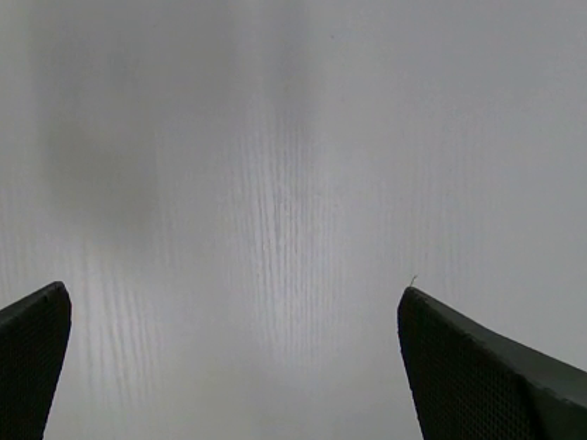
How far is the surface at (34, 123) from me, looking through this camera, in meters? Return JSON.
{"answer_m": 0.287}

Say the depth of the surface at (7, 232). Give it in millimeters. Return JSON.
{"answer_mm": 291}

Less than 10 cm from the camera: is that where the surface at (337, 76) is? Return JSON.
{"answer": false}

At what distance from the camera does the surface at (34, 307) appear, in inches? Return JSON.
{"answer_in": 4.9}

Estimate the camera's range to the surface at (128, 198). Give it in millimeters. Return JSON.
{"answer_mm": 308}

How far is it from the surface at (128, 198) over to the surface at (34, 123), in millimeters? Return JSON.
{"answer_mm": 65}

